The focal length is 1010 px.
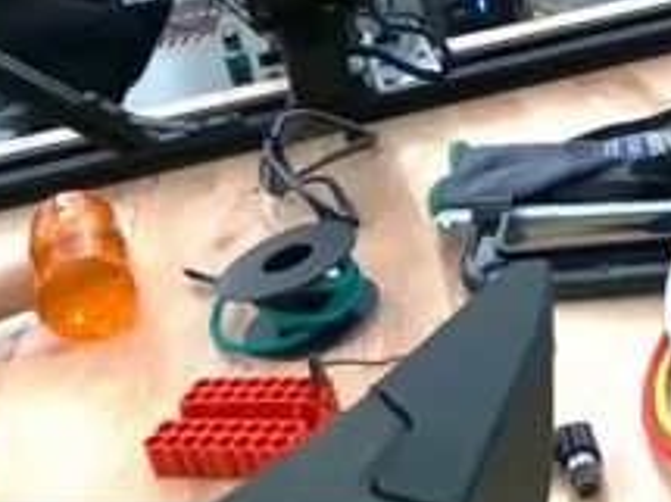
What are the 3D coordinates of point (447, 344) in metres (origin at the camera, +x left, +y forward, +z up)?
(-0.009, 0.083, -0.008)

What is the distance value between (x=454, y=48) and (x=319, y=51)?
15.8 centimetres

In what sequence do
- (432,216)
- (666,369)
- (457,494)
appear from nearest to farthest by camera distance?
1. (457,494)
2. (666,369)
3. (432,216)

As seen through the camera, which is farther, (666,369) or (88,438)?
(88,438)

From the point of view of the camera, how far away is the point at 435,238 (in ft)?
1.804

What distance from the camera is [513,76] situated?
76.0 cm

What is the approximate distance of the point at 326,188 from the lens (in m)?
0.650

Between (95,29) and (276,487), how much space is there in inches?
100.26

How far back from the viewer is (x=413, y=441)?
68 millimetres

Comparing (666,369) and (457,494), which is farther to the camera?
(666,369)

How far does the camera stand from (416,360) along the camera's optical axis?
3.21 inches

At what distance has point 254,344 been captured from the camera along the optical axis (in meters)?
0.495

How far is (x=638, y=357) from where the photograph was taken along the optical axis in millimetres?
401

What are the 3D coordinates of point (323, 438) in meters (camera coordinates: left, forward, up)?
(0.000, 0.071, -0.012)

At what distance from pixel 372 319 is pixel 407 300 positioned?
0.019 meters

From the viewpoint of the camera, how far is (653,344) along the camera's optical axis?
40.5 cm

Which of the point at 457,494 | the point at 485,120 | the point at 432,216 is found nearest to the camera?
the point at 457,494

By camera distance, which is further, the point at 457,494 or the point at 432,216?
the point at 432,216

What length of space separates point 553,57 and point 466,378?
713 mm

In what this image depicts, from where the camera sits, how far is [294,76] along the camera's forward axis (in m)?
0.762

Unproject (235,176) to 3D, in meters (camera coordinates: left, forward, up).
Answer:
(0.064, 0.716, 0.053)

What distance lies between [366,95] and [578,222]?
29.1 cm

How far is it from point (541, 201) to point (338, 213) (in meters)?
0.124
